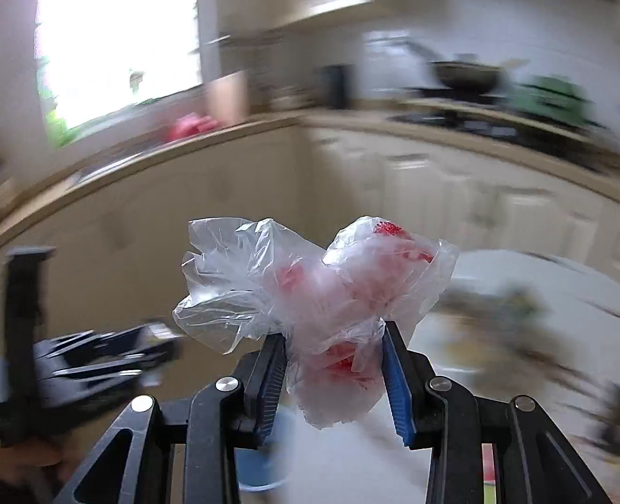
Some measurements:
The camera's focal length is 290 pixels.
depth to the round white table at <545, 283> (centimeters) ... 29.3
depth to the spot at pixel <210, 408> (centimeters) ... 6.4
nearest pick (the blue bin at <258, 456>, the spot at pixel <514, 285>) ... blue bin at <258, 456>
